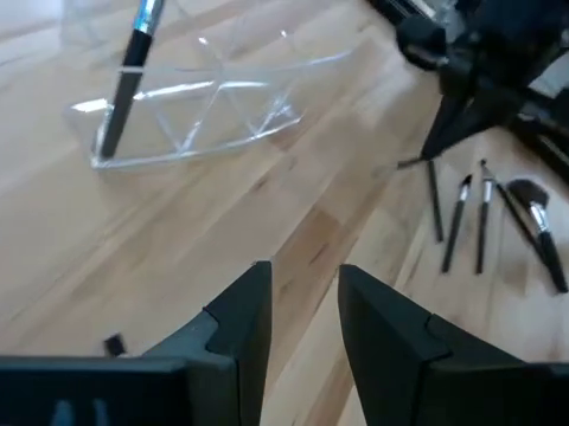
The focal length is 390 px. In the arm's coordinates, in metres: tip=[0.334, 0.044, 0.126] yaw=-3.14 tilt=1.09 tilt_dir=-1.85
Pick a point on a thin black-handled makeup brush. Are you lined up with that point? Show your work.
Thin black-handled makeup brush: pixel (468, 179)
Going straight down, the gripper lands at: (184, 385)
Offset right in the picture ~ 0.279 m
Offset up in the picture ~ 0.249 m
Picture right, in the arm's axes = (cos(yaw), sin(yaw)) = (cos(-3.14), sin(-3.14)) = (-1.000, -0.002)
Picture up, in the arm's axes = (-sin(yaw), cos(yaw)) = (0.002, -1.000)
Move = offset right * picture right + offset up * picture up = 0.279 * (-1.000, -0.002) + 0.249 * (0.002, -1.000) = (-0.279, -0.250) m
New position = tip + move = (0.334, 0.044) + (-0.279, -0.250) = (0.055, -0.206) m
Length of the move = sqrt((-0.279)**2 + (-0.250)**2) = 0.375 m
Lined up (within 0.02 m)? 0.375 >= 0.02, so no
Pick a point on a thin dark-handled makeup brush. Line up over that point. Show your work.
Thin dark-handled makeup brush: pixel (110, 140)
Going straight down, the gripper lands at: (184, 385)
Offset right in the picture ~ -0.072 m
Offset up in the picture ~ 0.124 m
Picture right, in the arm's axes = (cos(yaw), sin(yaw)) = (cos(-3.14), sin(-3.14)) = (-1.000, -0.002)
Picture up, in the arm's axes = (-sin(yaw), cos(yaw)) = (0.002, -1.000)
Move = offset right * picture right + offset up * picture up = -0.072 * (-1.000, -0.002) + 0.124 * (0.002, -1.000) = (0.072, -0.124) m
New position = tip + move = (0.334, 0.044) + (0.072, -0.124) = (0.406, -0.080) m
Length of the move = sqrt(0.072**2 + (-0.124)**2) = 0.143 m
Already lined up (within 0.02 m)? 0.143 >= 0.02, so no
